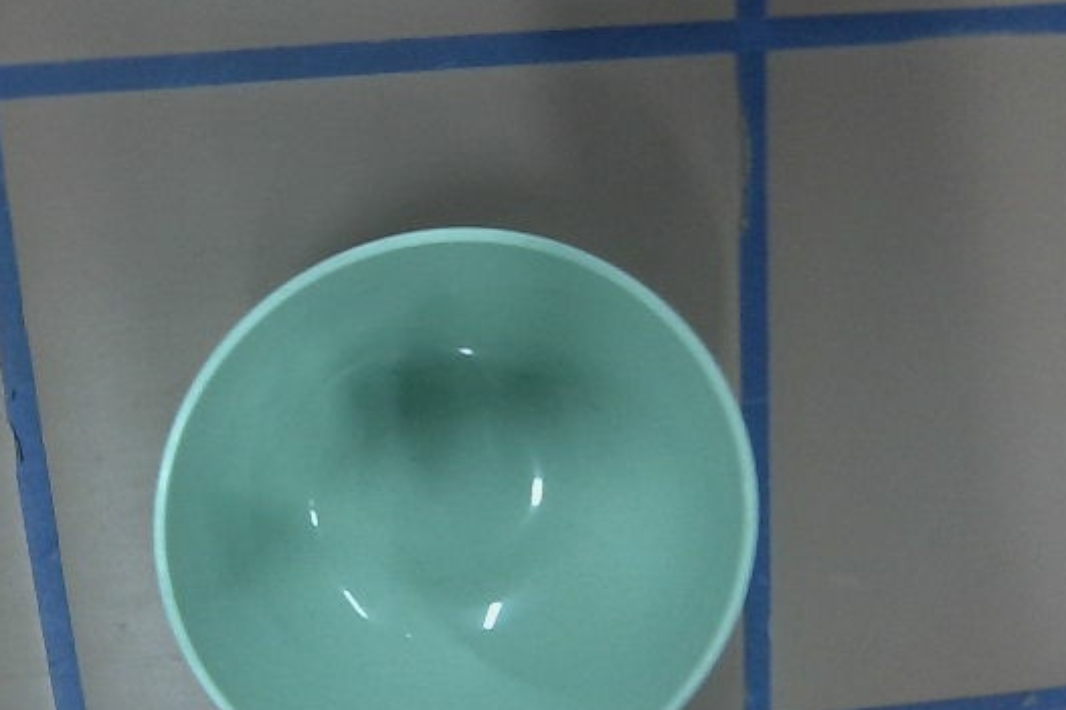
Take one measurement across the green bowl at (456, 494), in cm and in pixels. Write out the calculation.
Real span: about 15.3 cm
Opposite edges: (156, 518), (755, 518)
Span in the image = 755 - 156 = 599 px
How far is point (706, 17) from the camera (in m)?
0.29
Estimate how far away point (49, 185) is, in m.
0.29
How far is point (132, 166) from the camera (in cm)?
29.3
